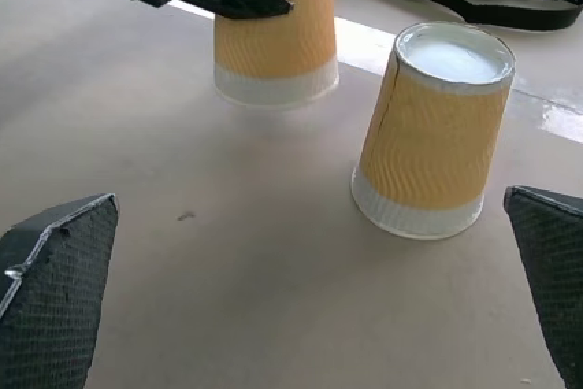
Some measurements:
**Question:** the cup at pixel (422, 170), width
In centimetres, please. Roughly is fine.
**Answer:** 6 centimetres.

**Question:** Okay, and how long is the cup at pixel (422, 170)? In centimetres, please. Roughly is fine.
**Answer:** 10 centimetres.

